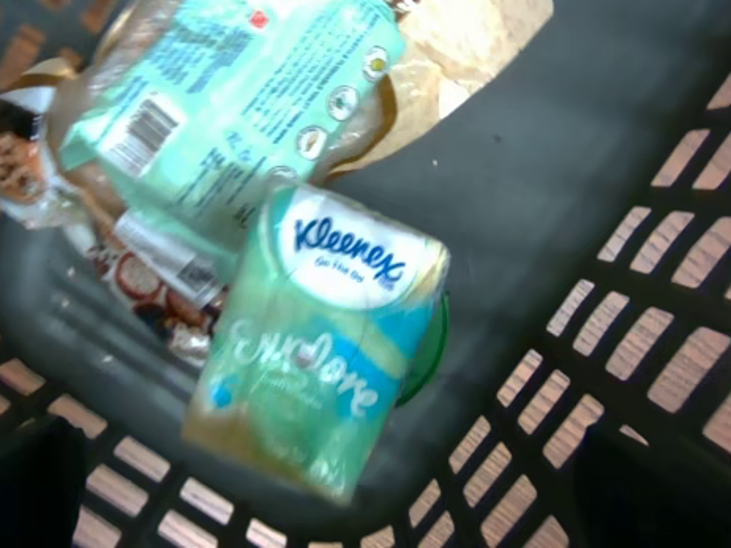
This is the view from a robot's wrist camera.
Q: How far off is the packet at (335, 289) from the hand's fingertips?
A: Around 0.044 metres.
